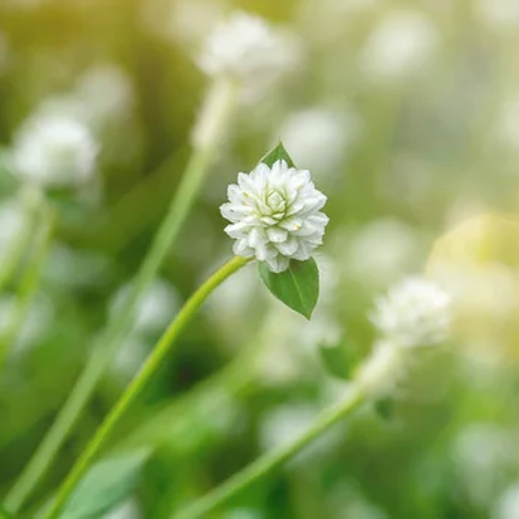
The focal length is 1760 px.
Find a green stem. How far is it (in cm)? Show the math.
Location: (112, 330)
Endpoints: (14, 509), (214, 151)
Apparent span = sqrt((214 - 14)**2 + (509 - 151)**2) = 410 px
Physical span ~ 8.7 cm
Distance = focal length * physical span / apparent span = 1760 * 8.7 / 410 = 37.3 cm
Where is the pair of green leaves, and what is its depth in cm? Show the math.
Location: (297, 272)
Endpoints: (275, 146), (300, 313)
Apparent span = sqrt((300 - 275)**2 + (313 - 146)**2) = 169 px
Physical span ~ 2.9 cm
Distance = focal length * physical span / apparent span = 1760 * 2.9 / 169 = 30.2 cm
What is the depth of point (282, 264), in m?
0.304
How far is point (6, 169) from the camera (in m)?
0.414
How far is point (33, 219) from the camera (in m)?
0.407
